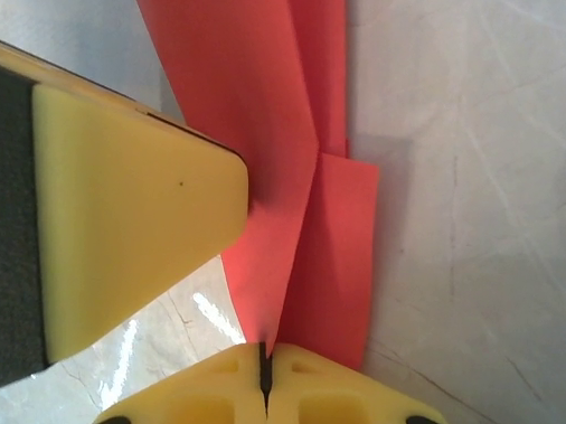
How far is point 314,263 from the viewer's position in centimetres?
8.4

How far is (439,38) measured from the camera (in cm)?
6.7

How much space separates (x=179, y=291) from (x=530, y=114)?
0.09 meters

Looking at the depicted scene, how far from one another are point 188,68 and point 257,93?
22 mm

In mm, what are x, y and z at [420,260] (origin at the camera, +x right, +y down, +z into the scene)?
(23, 8, 75)

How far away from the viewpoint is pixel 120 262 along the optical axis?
0.06 metres

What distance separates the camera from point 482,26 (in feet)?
0.21

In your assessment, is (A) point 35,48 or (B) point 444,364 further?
(A) point 35,48

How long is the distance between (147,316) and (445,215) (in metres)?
0.10

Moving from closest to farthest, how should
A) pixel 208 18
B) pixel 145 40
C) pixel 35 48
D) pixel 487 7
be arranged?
1. pixel 487 7
2. pixel 208 18
3. pixel 145 40
4. pixel 35 48

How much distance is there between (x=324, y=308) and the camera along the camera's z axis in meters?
0.09

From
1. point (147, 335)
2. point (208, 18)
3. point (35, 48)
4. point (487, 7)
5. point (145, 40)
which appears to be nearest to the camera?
point (487, 7)

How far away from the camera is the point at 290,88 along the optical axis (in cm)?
8.1

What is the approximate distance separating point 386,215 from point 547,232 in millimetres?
24

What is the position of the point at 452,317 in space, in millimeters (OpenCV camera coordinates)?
(27, 17, 73)

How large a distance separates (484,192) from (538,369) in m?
0.03

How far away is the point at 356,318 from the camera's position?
0.08m

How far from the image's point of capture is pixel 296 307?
0.09 metres

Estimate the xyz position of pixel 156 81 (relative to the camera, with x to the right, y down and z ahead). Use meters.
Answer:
(-0.033, -0.034, 0.112)

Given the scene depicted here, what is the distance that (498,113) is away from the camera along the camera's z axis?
0.06 meters

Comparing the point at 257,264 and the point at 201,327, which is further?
the point at 201,327

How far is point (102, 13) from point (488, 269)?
0.12 meters
